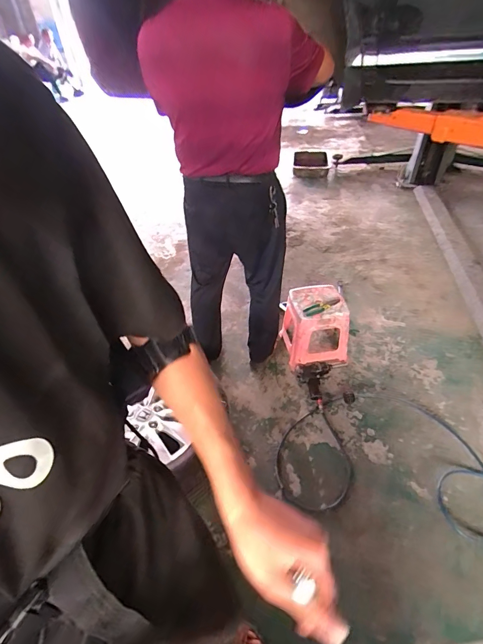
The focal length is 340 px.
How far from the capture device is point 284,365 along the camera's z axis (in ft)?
5.525

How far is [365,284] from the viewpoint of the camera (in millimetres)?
2081

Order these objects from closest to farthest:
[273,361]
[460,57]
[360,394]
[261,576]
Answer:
1. [261,576]
2. [460,57]
3. [360,394]
4. [273,361]

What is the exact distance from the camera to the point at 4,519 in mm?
220

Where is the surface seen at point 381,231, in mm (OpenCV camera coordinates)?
(1016, -653, 2497)

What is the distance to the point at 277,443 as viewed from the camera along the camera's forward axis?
55.59 inches

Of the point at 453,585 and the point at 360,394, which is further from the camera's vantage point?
the point at 360,394

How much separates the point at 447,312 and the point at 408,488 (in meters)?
1.058

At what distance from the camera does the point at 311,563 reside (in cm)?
28.7

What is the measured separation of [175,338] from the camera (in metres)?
0.360

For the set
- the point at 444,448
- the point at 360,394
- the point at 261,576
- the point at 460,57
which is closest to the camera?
the point at 261,576

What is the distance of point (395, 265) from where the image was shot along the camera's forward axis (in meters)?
2.286

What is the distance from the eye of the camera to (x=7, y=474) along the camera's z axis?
0.212 meters

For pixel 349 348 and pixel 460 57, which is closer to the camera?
pixel 460 57

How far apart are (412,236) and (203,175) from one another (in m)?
1.780

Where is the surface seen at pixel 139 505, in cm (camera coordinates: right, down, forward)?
(-10.4, 18.8, 35.4)

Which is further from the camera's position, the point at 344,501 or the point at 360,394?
the point at 360,394

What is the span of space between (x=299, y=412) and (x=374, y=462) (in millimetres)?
343

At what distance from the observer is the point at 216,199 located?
1.193m

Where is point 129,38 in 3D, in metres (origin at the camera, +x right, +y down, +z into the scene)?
(-0.428, -1.088, 1.323)

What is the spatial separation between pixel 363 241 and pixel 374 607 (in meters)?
2.010

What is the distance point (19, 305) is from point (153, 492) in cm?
26.9

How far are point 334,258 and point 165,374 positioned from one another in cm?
208.5
